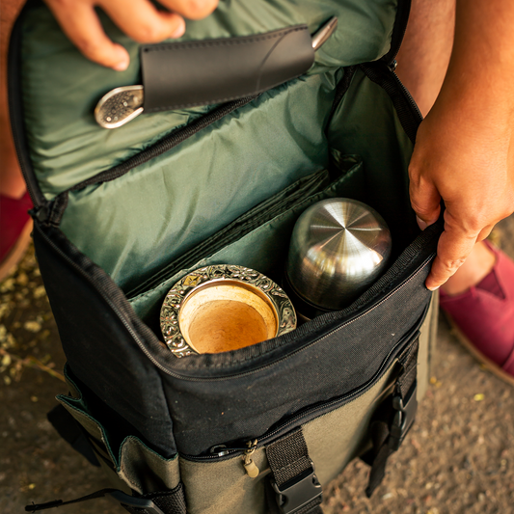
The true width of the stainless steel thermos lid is three inches.
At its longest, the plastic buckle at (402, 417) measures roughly two inches.
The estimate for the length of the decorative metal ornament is four inches.
